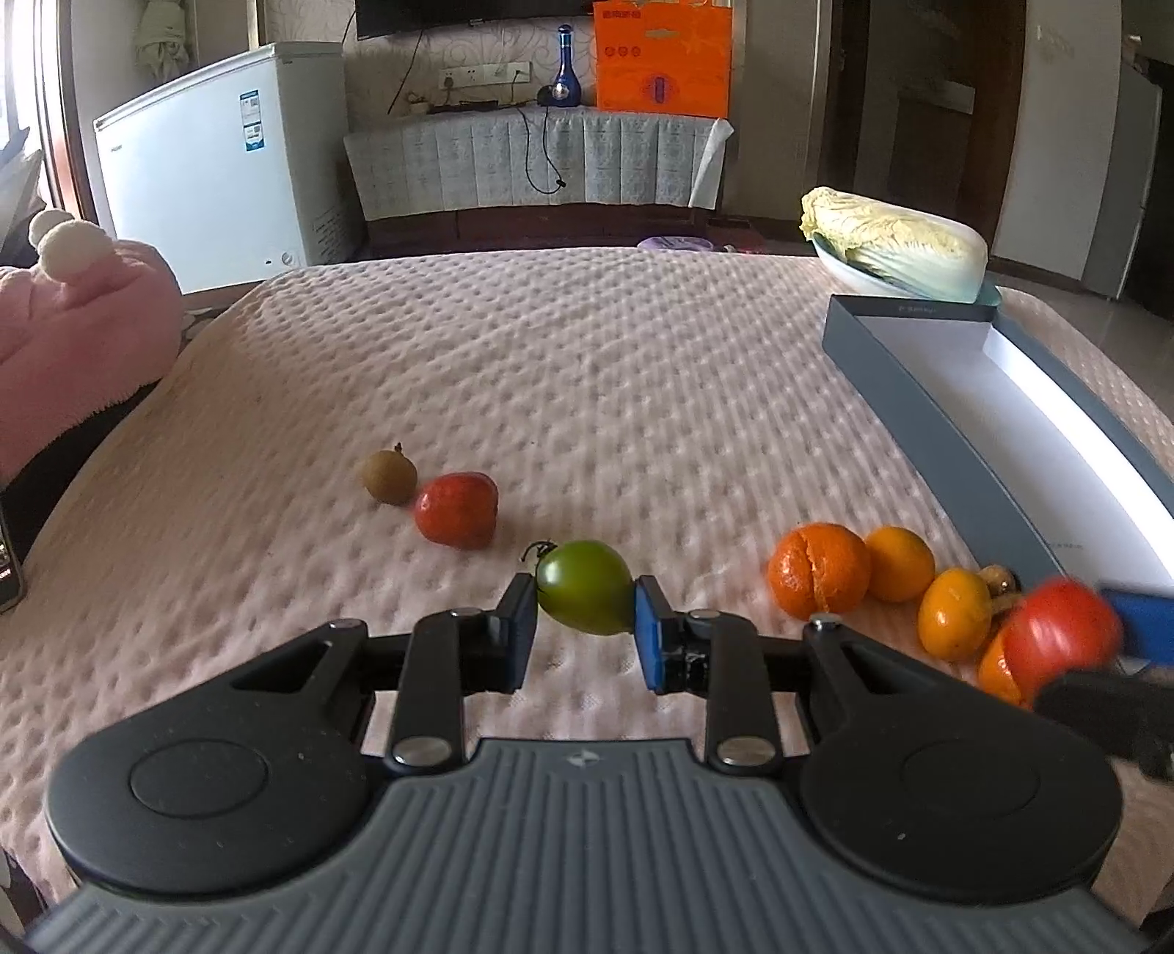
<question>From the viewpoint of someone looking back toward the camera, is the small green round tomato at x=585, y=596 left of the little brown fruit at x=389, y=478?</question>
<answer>yes</answer>
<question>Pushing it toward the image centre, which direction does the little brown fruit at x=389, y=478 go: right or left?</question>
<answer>right</answer>
